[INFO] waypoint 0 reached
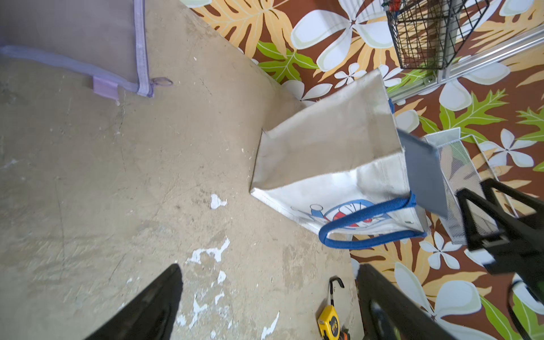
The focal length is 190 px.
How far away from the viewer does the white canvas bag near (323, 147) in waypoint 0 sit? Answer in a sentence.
Looking through the camera, the white canvas bag near (323, 147) in waypoint 0 is about 0.307 m away.
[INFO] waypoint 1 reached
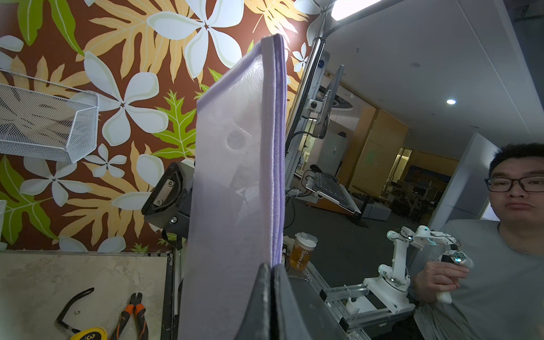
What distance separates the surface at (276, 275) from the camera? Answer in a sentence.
The distance between the lens and the surface at (276, 275) is 0.084 m.
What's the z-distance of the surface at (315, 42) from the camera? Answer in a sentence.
In camera coordinates, the surface at (315, 42) has a depth of 0.671 m.
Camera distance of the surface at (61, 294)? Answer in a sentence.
Measured from the camera, the surface at (61, 294) is 0.433 m away.
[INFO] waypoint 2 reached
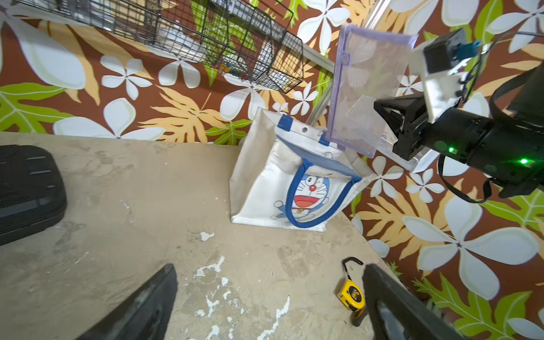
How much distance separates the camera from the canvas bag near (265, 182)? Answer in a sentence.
From where the picture was taken, the canvas bag near (265, 182) is about 0.428 m away.
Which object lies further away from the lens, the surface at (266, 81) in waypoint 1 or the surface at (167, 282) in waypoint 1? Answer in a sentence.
Checking the surface at (266, 81) in waypoint 1 against the surface at (167, 282) in waypoint 1, the farther from the camera turns out to be the surface at (167, 282) in waypoint 1.
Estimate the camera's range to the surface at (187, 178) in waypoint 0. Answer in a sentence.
The camera sees the surface at (187, 178) in waypoint 0 at a depth of 0.259 m.
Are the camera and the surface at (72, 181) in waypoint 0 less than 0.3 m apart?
yes
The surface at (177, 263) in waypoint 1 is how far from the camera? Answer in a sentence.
From the lens, the surface at (177, 263) in waypoint 1 is about 0.632 m away.
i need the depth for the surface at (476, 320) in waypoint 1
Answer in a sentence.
The camera is separated from the surface at (476, 320) in waypoint 1 by 0.629 m.
